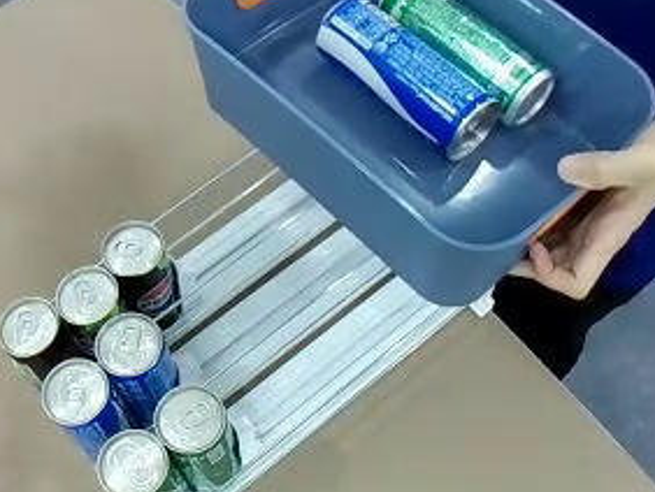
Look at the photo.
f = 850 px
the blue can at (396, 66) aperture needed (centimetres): 5
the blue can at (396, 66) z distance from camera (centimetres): 54
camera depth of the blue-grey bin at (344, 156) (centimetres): 49
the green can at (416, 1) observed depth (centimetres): 55
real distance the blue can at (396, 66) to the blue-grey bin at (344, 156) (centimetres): 10
